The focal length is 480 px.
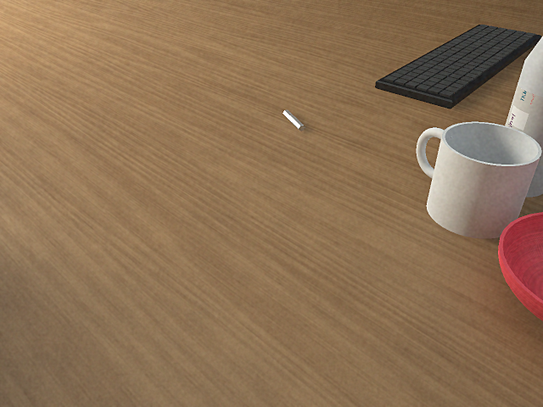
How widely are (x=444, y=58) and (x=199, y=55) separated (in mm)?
452

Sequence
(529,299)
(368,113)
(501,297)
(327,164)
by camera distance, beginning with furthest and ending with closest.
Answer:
1. (368,113)
2. (327,164)
3. (501,297)
4. (529,299)

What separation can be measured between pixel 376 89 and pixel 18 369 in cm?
64.0

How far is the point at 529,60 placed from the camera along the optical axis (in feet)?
1.56

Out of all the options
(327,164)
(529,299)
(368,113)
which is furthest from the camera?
(368,113)

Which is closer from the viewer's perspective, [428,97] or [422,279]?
[422,279]

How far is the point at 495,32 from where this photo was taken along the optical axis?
3.238ft

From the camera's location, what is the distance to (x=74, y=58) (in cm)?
92.1

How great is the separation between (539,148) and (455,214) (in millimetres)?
97

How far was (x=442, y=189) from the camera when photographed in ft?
1.56

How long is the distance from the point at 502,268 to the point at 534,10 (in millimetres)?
1076

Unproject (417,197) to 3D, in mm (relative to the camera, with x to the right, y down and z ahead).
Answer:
(161, -6, 533)

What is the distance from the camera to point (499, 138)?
0.50 metres

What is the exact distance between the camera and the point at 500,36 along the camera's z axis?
96.8 cm

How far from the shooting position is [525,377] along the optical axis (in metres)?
0.35

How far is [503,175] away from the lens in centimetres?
43.2

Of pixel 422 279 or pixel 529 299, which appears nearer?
pixel 529 299

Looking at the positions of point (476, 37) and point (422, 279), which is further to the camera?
point (476, 37)

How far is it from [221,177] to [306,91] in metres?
0.29

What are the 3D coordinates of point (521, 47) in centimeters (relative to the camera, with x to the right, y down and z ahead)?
(47.4, -29.5, 91.5)

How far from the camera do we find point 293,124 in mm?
675

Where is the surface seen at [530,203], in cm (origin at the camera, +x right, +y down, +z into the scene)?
(28.1, 0.0, 52.2)

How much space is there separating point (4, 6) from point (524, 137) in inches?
51.50
